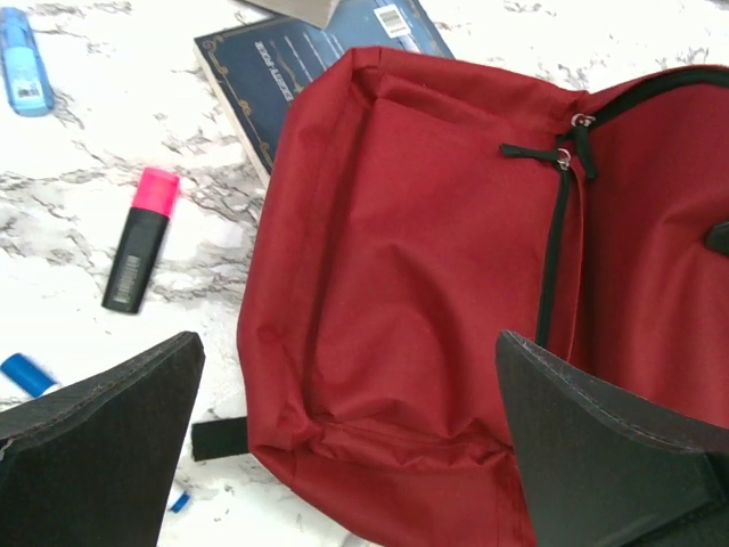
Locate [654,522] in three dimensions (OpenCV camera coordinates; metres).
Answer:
(0.040, 0.034, 0.067)

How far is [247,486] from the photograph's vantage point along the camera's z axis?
1.107 ft

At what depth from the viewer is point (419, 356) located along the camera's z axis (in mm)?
311

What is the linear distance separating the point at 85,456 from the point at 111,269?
0.930 feet

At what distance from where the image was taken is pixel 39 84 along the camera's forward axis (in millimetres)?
357

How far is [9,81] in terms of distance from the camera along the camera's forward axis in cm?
35.3

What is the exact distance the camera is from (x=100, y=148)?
0.37m

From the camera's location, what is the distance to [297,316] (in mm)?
296

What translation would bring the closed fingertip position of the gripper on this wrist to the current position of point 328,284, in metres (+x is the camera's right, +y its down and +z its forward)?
(-0.017, -0.014, 0.158)

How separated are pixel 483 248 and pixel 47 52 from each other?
35.8 cm

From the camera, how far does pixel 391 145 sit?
1.125 feet

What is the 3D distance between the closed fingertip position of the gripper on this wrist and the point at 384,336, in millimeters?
160

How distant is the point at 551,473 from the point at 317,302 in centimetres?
21.3

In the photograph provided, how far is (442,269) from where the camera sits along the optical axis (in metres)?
0.32

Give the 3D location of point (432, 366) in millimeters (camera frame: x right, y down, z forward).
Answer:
(43, 59, 313)

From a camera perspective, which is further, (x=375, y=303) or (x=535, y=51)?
(x=535, y=51)

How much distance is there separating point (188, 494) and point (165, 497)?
0.766ft

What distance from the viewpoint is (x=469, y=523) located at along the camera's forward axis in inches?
12.69

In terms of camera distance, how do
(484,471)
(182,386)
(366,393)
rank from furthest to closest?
(484,471)
(366,393)
(182,386)

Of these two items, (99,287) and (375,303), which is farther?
(99,287)

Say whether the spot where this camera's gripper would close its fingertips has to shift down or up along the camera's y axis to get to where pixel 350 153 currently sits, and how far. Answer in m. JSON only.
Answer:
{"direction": "up", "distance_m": 0.101}

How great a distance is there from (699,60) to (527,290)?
17.94 inches

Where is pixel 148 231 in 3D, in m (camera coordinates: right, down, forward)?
(-0.152, -0.029, 0.348)

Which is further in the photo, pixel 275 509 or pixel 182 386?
pixel 275 509

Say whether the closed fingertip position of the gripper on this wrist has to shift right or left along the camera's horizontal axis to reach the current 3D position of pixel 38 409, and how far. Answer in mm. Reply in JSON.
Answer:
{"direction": "left", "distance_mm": 53}

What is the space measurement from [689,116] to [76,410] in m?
0.33

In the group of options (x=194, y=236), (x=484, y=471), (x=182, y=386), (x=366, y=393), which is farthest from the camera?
(x=194, y=236)
